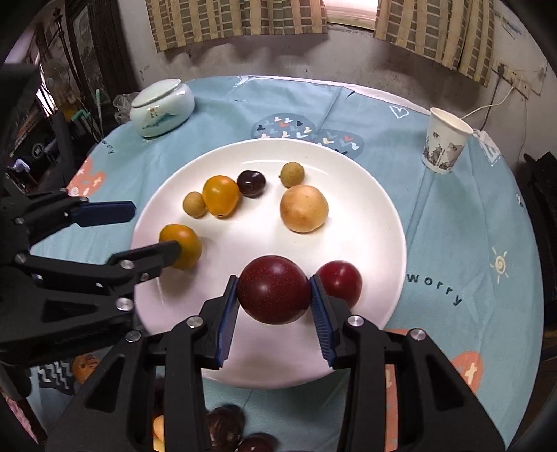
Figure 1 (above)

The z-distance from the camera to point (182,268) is 17.6 centimetres.
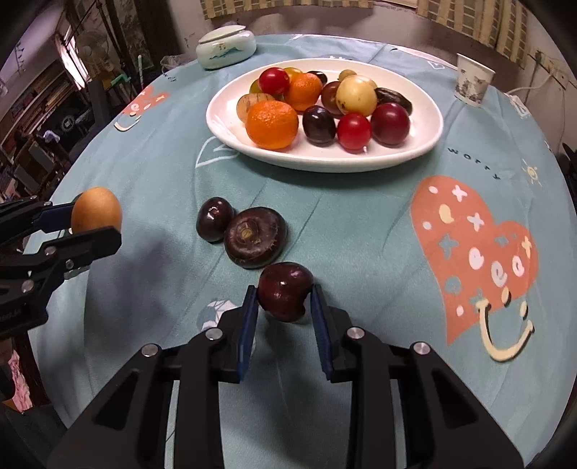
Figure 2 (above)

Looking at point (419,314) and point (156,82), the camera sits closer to point (419,314).
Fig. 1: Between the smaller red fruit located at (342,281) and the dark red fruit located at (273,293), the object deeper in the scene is the smaller red fruit.
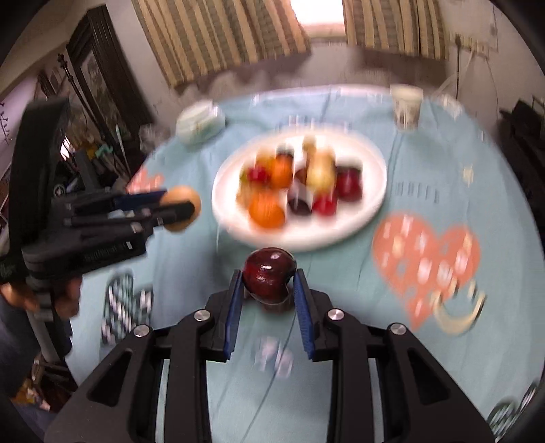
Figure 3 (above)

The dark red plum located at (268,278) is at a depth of 10.8 centimetres.
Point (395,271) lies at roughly 19.5 centimetres from the camera.
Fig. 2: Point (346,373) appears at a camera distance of 6.5 centimetres.
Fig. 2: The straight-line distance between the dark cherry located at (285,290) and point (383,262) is 7.3 centimetres.
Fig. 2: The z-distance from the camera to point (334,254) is 14.5 centimetres.
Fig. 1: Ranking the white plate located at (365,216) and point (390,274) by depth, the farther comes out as the white plate located at (365,216).
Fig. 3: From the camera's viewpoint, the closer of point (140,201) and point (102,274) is point (140,201).
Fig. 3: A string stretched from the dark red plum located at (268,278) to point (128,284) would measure 30.1 centimetres.
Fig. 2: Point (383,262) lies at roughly 13.7 centimetres from the camera.
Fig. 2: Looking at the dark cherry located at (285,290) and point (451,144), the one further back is point (451,144).
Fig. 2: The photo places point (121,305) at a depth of 14.5 centimetres.
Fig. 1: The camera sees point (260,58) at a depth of 76.1 centimetres.
